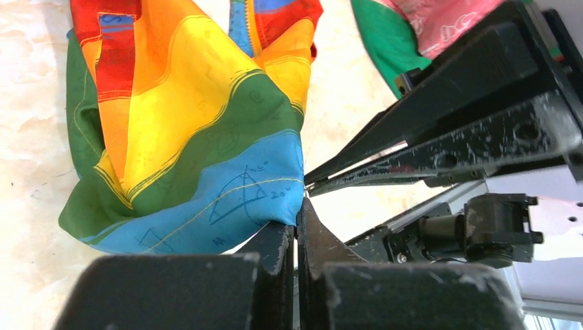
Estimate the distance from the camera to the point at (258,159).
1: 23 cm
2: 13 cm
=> 2
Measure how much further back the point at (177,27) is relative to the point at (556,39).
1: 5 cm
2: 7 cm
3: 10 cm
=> 2
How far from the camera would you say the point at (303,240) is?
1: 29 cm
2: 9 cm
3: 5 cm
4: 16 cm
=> 2
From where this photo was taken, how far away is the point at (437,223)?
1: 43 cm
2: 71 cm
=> 1
